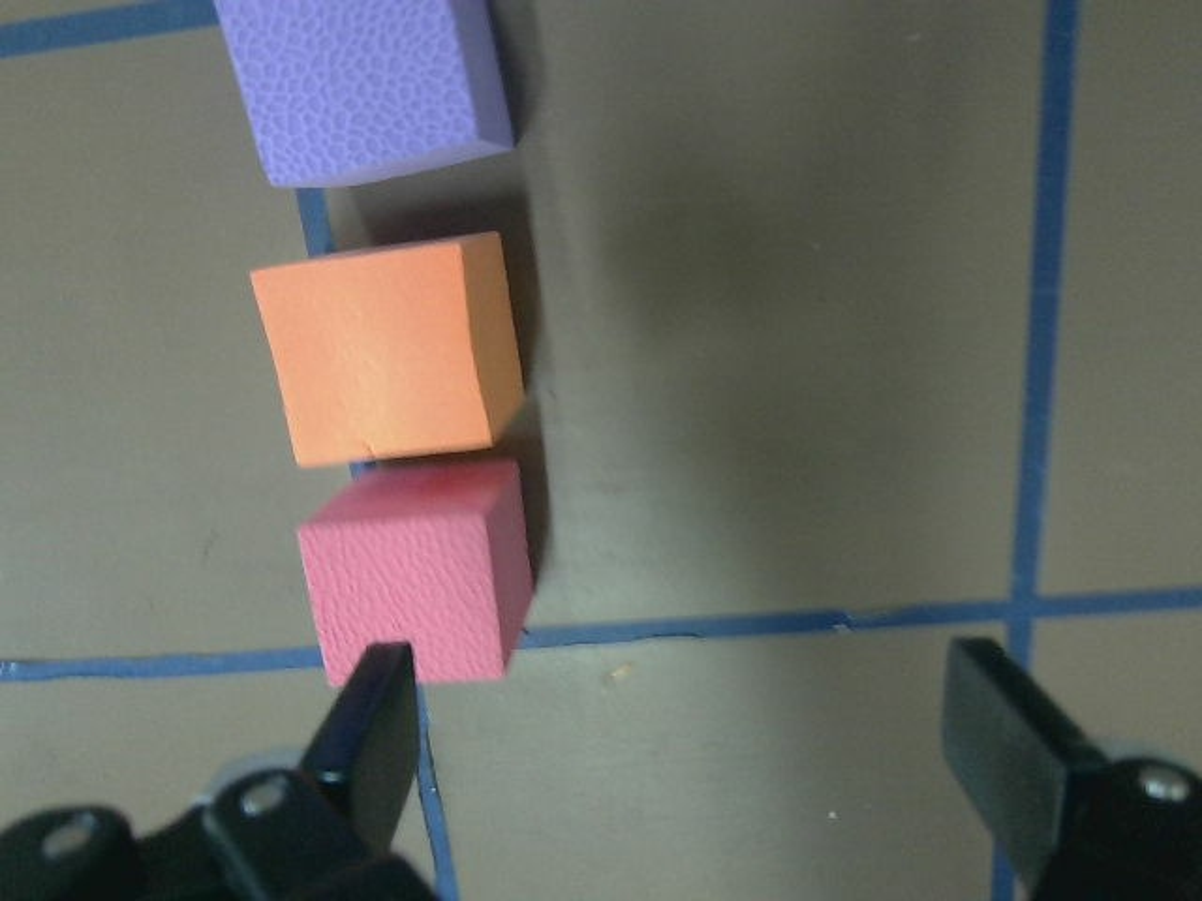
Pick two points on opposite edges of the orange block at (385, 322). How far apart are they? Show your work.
True span: about 6.0 cm
Edge pixels: (375, 250), (404, 454)
Apparent span = sqrt((404 - 375)^2 + (454 - 250)^2) = 206 px
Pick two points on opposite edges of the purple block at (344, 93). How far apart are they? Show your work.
True span: about 7.3 cm
Edge pixels: (243, 93), (502, 93)
Apparent span = 502 - 243 = 259 px
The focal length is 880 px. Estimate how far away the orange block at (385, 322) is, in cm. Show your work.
Distance = focal length * true span / apparent span = 880 * 6.0 / 206 = 25.6 cm
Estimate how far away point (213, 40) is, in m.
0.283
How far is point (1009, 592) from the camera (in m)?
0.326
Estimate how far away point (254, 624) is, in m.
0.353
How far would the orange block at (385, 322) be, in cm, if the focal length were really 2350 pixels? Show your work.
Distance = focal length * true span / apparent span = 2350 * 6.0 / 206 = 68.4 cm
